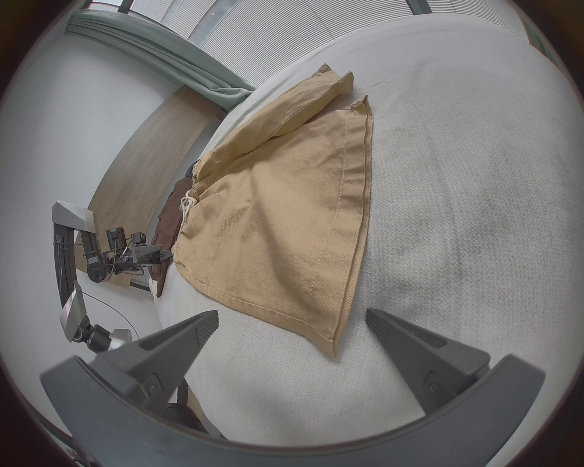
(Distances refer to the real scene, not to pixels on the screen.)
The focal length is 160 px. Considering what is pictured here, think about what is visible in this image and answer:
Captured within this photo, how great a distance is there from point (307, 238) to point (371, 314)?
0.07 metres

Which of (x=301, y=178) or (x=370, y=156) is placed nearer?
(x=370, y=156)

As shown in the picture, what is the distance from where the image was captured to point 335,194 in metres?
0.12

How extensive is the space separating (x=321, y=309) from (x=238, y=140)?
0.27 m

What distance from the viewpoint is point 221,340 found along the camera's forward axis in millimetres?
146

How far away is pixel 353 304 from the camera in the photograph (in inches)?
3.35

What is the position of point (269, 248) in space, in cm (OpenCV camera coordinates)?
(-1.9, 1.3, 14.2)

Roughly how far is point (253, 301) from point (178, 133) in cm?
127.6

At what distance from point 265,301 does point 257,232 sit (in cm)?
7.0

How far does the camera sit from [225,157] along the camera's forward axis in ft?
0.87

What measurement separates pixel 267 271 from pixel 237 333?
71mm

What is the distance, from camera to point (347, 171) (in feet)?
0.40

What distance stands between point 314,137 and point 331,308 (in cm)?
17.4

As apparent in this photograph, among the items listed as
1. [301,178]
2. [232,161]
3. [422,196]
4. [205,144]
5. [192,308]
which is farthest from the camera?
[205,144]

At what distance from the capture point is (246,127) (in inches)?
8.36

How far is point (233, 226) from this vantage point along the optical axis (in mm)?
198

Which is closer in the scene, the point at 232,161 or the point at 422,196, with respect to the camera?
the point at 422,196

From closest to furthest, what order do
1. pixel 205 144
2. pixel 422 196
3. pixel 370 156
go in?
1. pixel 422 196
2. pixel 370 156
3. pixel 205 144

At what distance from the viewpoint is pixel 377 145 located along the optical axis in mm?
111

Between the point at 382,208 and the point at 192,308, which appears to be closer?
the point at 382,208

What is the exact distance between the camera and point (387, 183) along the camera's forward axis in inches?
3.83

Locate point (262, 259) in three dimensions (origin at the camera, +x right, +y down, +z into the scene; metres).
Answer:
(-0.026, 0.023, 0.147)

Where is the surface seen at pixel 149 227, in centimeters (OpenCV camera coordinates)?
(-82.0, -4.1, 72.7)
